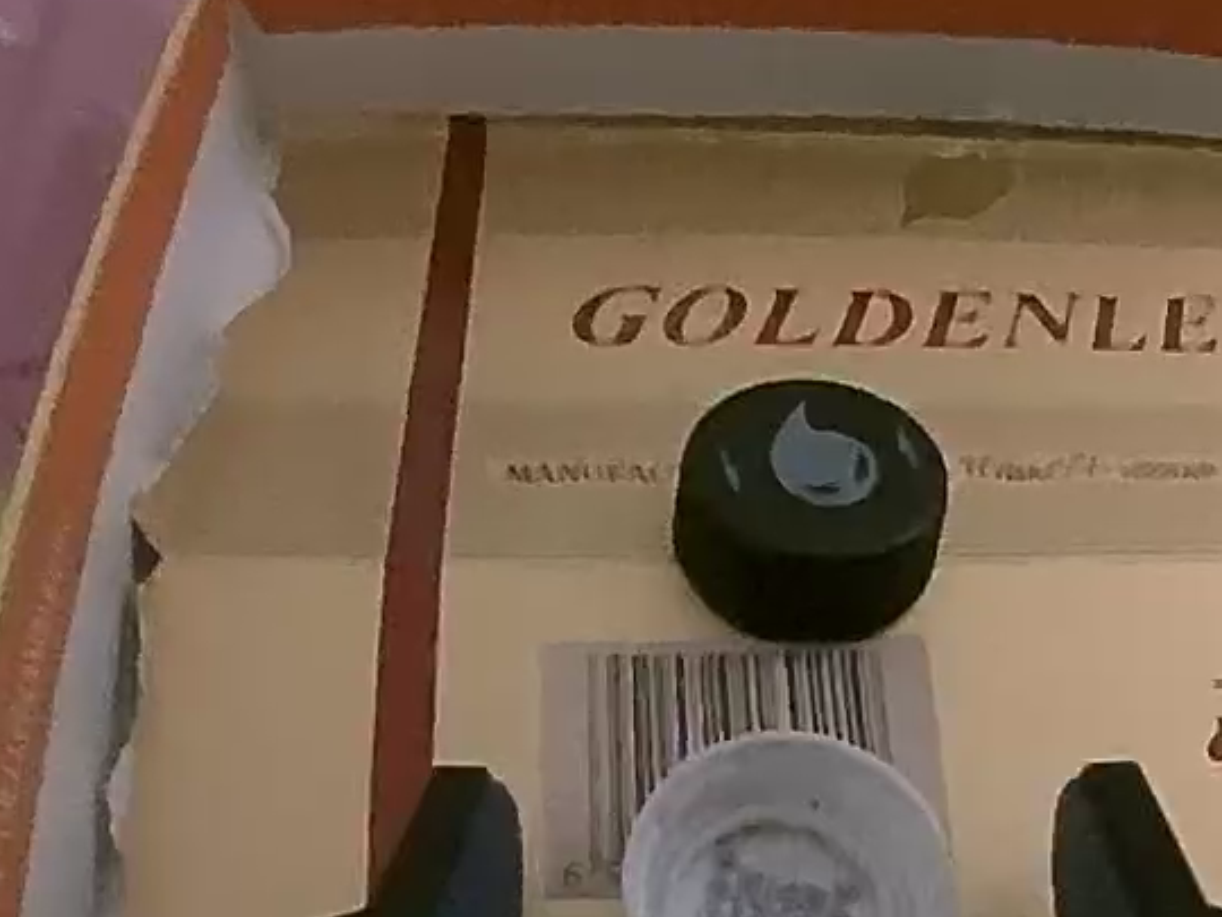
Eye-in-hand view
Is the black cap at <806, 485> narrow enough relative to a 4.6 centimeters gripper opening? Answer: yes
Should the black cap at <806, 485> go down or up in the frame in order to reach the white bottle cap at <781, 875>? Answer: down
